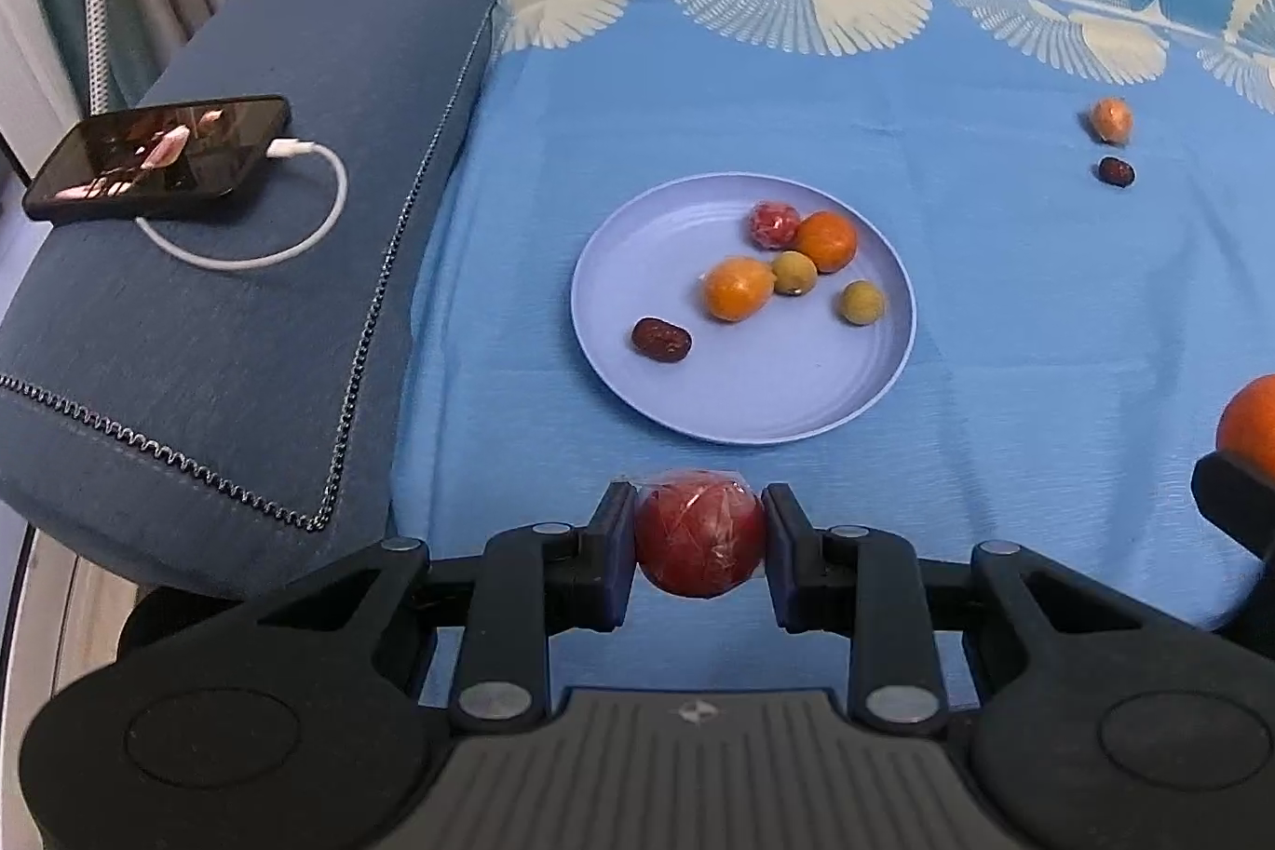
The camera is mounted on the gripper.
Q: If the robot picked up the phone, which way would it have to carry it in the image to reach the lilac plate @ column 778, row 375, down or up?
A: down
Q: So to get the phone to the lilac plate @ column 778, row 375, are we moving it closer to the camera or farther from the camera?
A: farther
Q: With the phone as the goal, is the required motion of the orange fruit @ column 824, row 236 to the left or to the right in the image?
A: left
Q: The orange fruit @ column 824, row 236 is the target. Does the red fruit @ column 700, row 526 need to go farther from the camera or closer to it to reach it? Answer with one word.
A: farther
